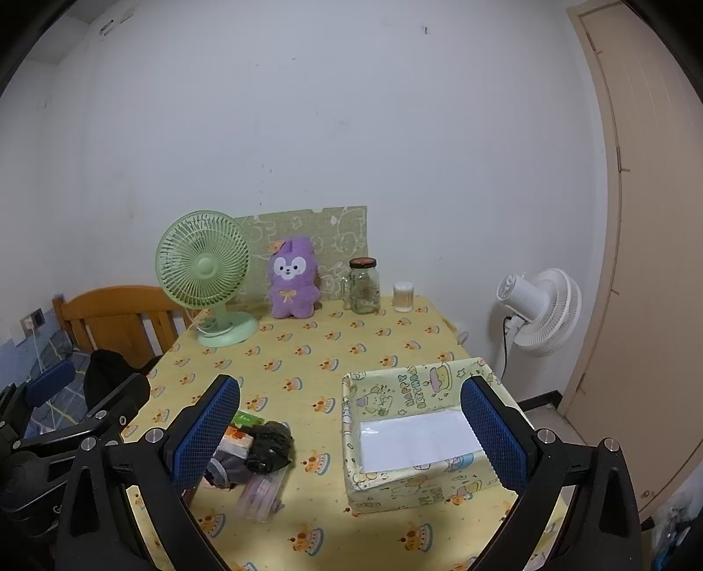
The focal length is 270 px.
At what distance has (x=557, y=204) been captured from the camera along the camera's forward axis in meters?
0.73

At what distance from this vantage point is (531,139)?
651 mm

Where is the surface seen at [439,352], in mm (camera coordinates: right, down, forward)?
(188, 107, 537)

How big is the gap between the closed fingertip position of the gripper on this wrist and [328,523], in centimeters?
23.4

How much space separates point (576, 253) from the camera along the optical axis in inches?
31.56

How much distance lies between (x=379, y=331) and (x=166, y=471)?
1.968 feet

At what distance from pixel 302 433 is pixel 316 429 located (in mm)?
22

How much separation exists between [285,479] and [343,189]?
2.287 feet

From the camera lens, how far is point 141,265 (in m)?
0.74

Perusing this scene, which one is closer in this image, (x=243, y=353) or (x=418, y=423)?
(x=418, y=423)

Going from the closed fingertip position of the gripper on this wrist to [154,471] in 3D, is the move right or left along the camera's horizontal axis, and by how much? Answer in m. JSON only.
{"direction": "left", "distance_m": 0.052}

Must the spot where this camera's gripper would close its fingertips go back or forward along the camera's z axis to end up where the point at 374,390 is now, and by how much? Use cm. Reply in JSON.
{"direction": "forward", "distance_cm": 21.2}

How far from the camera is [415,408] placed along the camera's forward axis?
35.5cm

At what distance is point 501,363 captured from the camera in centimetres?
82.7

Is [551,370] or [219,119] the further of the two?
[551,370]

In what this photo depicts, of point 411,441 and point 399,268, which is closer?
point 411,441

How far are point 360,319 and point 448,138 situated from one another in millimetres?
598

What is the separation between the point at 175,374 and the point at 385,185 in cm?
72.4

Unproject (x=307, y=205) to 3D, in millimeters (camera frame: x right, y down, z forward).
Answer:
(-118, -271, 730)

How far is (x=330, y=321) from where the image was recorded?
703mm

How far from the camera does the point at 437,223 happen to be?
763 millimetres

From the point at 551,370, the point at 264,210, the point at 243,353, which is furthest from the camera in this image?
the point at 551,370

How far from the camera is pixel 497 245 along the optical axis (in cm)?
79.3

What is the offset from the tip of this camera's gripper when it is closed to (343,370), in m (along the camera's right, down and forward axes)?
(-0.012, 0.095, 0.376)

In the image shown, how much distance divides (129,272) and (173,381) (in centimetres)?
58.6

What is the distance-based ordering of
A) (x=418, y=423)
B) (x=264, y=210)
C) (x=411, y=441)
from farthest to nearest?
1. (x=264, y=210)
2. (x=418, y=423)
3. (x=411, y=441)

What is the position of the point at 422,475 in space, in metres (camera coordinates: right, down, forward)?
(0.064, 0.153, 0.197)
